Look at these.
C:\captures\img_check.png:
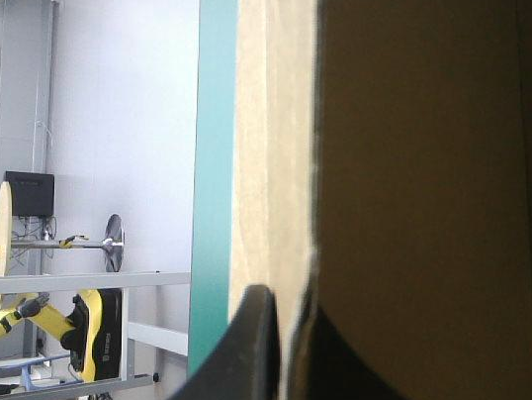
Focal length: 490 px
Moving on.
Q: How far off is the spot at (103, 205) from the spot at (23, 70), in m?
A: 1.79m
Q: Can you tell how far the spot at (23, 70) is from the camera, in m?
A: 4.05m
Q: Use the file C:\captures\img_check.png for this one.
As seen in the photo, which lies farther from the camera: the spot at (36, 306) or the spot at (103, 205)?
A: The spot at (103, 205)
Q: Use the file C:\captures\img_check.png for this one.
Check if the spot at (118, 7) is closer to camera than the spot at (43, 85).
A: Yes
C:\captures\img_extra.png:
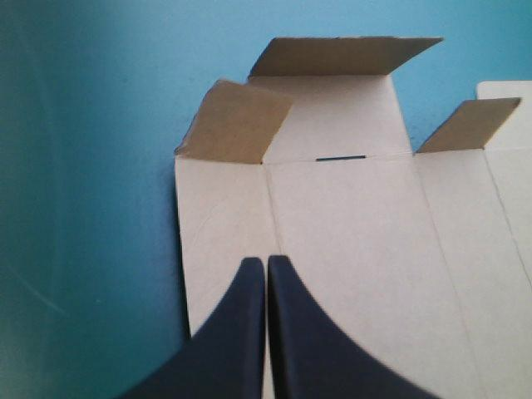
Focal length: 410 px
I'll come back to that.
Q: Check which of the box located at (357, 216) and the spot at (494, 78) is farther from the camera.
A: The spot at (494, 78)
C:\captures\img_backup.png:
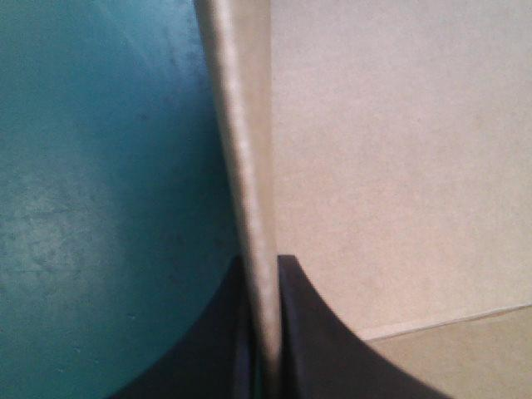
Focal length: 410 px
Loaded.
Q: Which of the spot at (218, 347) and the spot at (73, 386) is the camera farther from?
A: The spot at (73, 386)
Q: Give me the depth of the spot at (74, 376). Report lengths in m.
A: 0.19m
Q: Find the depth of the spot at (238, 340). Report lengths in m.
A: 0.08m
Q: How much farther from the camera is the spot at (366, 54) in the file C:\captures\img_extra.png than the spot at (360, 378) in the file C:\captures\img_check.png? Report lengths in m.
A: 0.38m
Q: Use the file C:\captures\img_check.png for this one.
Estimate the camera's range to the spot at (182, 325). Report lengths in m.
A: 2.08m
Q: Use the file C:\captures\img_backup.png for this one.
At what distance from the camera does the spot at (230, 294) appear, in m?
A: 0.09m
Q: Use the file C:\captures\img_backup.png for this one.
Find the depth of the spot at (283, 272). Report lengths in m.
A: 0.10m
